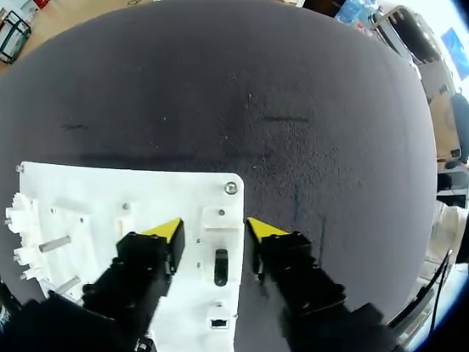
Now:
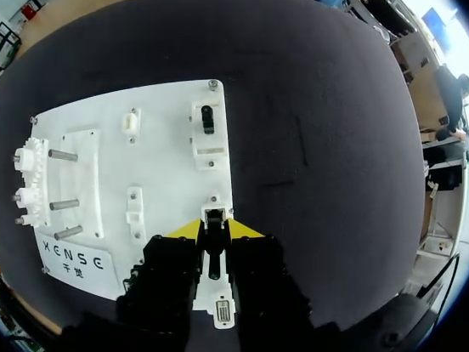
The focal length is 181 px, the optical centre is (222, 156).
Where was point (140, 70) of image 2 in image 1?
[135, 137]
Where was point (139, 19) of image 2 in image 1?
[137, 44]
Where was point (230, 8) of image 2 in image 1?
[263, 40]
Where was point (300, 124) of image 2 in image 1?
[328, 225]
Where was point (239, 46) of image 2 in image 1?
[272, 110]
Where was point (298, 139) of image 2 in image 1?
[321, 243]
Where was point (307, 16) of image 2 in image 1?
[354, 58]
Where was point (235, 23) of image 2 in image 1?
[270, 67]
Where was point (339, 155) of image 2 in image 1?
[357, 249]
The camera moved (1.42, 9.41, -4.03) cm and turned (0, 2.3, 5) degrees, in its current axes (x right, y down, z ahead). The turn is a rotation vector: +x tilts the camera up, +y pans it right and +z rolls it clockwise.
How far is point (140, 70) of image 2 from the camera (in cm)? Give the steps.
In image 1: (135, 137)
Lens distortion: too large to triangulate
Depth by eye ≈ 18.4 cm
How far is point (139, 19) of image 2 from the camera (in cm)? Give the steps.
In image 1: (137, 44)
Lens distortion: too large to triangulate
Depth by eye ≈ 19.5 cm
